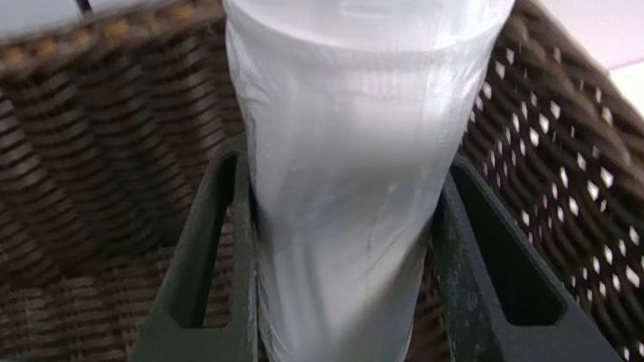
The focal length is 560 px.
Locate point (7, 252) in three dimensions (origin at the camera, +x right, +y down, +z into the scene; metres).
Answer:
(-0.120, 0.027, 0.209)

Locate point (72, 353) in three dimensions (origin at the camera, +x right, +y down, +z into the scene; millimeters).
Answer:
(-94, 65, 207)

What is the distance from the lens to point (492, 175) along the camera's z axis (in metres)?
0.188

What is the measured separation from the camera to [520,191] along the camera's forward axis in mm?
176

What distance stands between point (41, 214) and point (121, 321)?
51 millimetres

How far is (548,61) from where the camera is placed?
0.156 metres

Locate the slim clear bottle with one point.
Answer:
(349, 187)

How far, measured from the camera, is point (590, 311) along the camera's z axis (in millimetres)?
160

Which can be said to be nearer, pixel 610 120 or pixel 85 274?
pixel 610 120

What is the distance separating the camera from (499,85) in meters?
0.174

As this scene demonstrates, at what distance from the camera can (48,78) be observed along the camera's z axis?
0.538 ft

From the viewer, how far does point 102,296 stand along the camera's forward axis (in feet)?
0.722

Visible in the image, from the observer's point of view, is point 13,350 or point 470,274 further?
point 13,350

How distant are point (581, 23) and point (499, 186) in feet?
0.388

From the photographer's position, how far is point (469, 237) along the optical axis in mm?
123

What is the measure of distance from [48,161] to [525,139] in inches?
6.09

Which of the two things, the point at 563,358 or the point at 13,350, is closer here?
the point at 563,358

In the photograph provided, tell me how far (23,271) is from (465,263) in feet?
0.587
